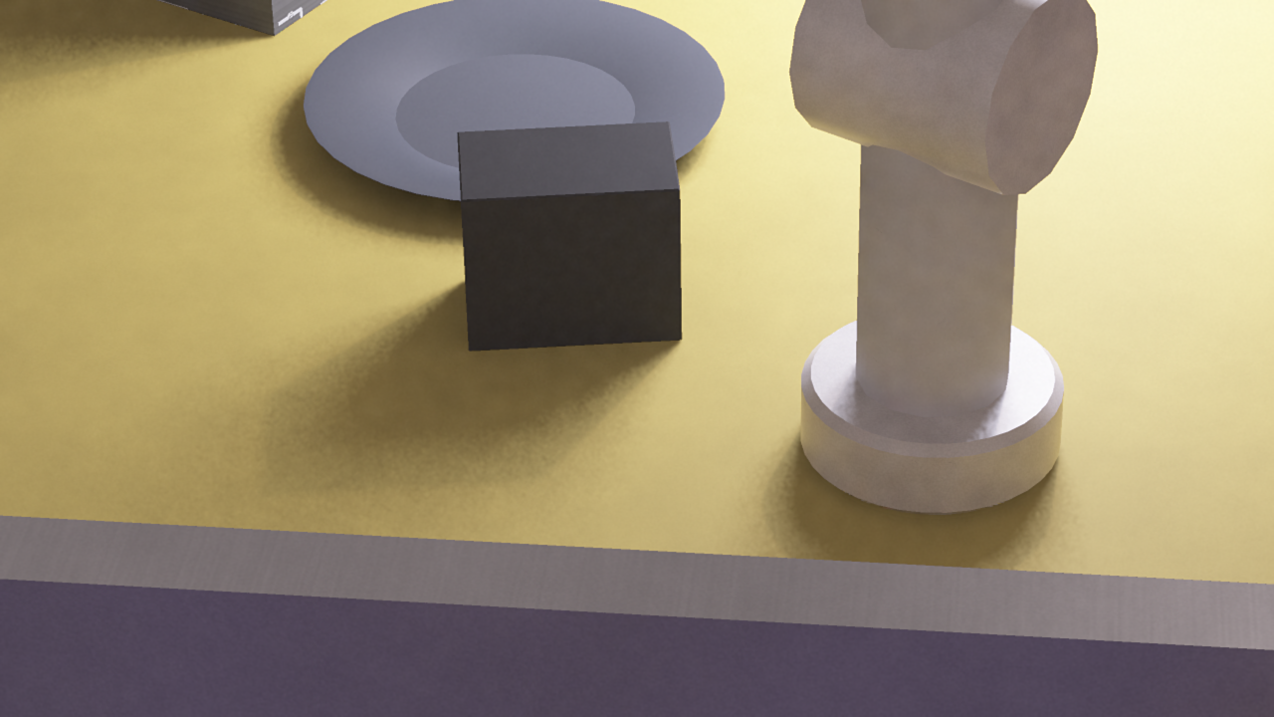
The box at (570,236) is roughly 0.09 m across.
